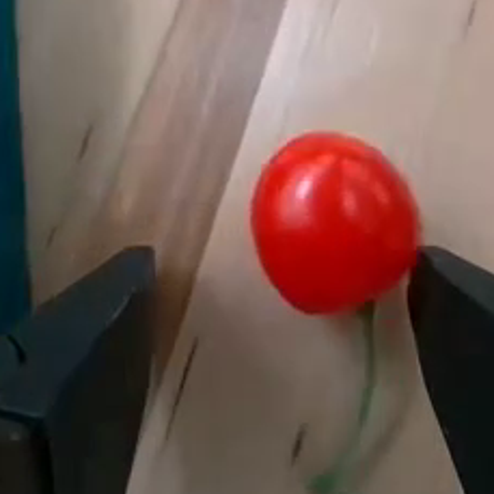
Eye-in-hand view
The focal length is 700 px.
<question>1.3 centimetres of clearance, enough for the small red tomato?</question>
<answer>No</answer>
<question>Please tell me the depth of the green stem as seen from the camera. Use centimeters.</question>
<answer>It's 10.9 centimetres away.</answer>
